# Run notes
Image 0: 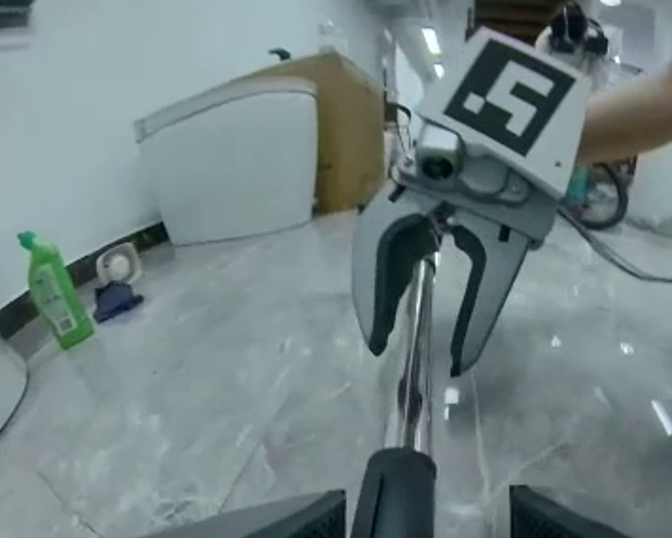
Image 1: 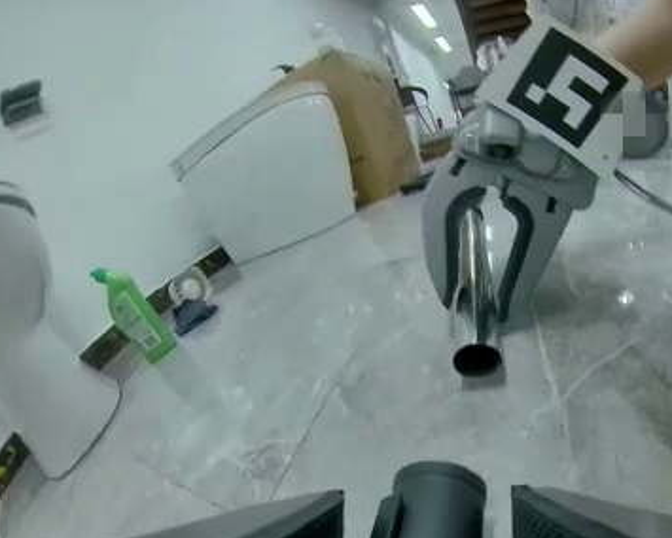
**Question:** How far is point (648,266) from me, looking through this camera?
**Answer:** Approx. 18.2 cm

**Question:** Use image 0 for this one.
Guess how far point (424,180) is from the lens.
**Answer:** Approx. 16.8 cm

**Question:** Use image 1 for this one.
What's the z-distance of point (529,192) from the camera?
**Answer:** Approx. 17.4 cm

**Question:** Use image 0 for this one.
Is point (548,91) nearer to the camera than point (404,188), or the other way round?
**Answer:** Point (548,91)

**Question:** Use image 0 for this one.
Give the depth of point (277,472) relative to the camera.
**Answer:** Approx. 18.1 cm

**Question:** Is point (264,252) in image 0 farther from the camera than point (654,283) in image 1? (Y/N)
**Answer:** Y

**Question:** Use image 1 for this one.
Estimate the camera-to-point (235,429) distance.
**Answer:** Approx. 25.2 cm

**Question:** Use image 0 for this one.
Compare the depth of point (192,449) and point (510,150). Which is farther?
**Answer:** Point (192,449)

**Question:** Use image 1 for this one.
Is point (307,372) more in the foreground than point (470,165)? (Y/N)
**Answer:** N

